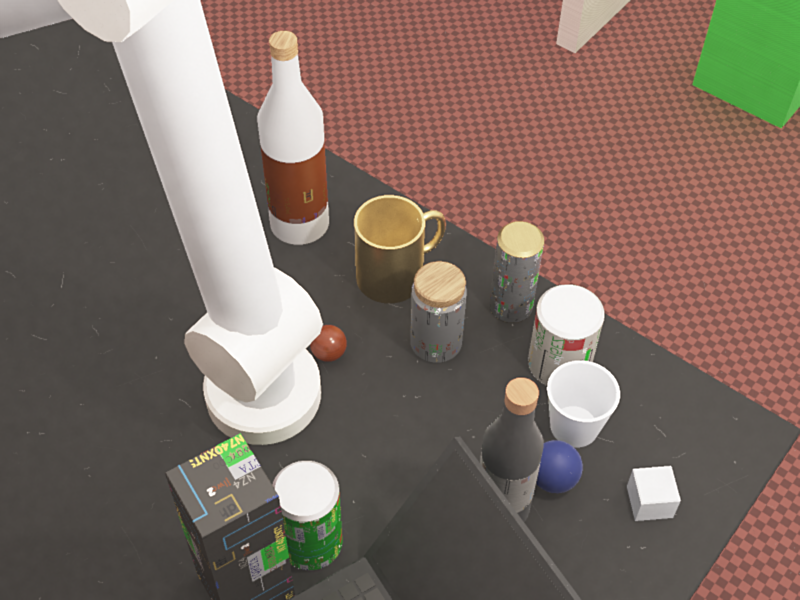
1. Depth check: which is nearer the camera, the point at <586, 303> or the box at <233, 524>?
box at <233, 524>
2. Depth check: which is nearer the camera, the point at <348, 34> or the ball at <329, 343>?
ball at <329, 343>
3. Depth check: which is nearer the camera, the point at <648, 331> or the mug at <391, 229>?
mug at <391, 229>
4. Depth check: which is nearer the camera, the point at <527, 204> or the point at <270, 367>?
point at <270, 367>
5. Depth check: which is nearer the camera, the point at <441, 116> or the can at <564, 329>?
can at <564, 329>
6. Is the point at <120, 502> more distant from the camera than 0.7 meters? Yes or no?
Yes
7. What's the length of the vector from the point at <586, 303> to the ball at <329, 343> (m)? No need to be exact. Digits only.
0.3
